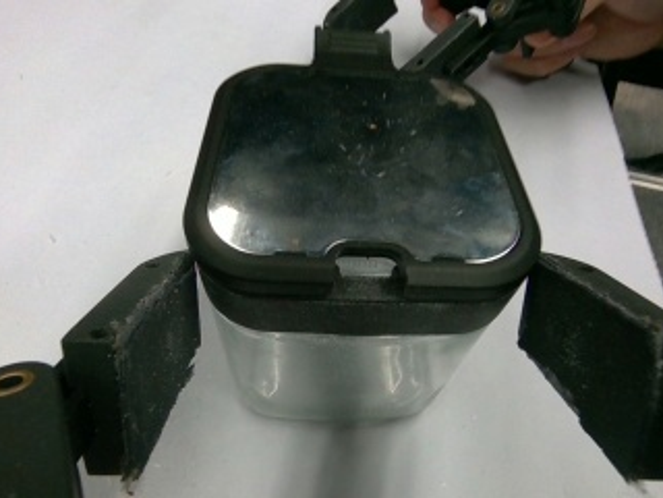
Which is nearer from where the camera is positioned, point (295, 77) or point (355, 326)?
point (355, 326)

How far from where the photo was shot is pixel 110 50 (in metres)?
0.28

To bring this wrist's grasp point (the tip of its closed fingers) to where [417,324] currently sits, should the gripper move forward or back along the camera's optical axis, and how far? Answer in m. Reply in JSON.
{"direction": "back", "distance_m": 0.019}

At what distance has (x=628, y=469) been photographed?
71mm

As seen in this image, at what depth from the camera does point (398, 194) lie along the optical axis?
3.82 inches

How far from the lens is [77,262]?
0.613ft

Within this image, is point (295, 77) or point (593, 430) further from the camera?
point (295, 77)

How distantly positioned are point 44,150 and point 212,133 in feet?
0.56

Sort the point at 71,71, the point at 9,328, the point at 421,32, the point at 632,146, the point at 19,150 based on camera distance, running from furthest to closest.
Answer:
the point at 632,146
the point at 421,32
the point at 71,71
the point at 19,150
the point at 9,328

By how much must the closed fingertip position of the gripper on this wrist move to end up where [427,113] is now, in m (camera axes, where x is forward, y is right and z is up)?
(0.000, 0.017, 0.042)

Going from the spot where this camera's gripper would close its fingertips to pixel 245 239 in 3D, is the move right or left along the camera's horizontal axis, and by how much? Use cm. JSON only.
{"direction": "left", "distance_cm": 2.4}

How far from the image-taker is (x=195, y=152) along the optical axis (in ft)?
0.76

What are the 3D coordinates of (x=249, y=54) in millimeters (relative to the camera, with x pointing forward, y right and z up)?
(288, -53, 125)

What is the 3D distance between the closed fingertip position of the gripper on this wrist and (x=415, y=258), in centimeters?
2.8

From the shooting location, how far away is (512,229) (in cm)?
9.1

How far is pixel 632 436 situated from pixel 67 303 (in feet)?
0.60

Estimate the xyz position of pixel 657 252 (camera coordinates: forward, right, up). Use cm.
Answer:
(106.6, 76.5, -0.7)

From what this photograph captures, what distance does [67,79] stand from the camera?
0.864ft

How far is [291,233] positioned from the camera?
0.293 ft

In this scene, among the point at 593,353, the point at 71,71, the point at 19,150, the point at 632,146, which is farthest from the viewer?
the point at 632,146

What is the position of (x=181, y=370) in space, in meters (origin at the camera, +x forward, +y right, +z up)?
(0.086, -0.029, -0.023)

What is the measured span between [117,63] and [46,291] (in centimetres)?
16.6

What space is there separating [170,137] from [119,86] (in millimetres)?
61

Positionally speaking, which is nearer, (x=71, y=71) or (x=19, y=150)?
(x=19, y=150)

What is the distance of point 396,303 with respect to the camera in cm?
8.9

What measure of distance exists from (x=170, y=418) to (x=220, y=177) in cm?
9.6

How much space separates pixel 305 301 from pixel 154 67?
0.25 meters
